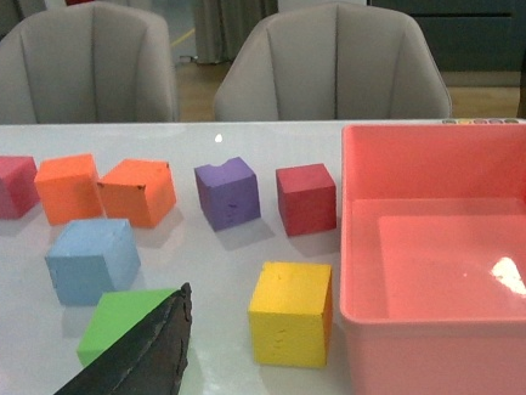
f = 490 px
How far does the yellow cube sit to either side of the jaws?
Approximately 4.0 centimeters to the left.
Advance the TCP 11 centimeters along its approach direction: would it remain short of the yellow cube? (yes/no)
yes
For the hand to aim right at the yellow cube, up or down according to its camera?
Shift down.
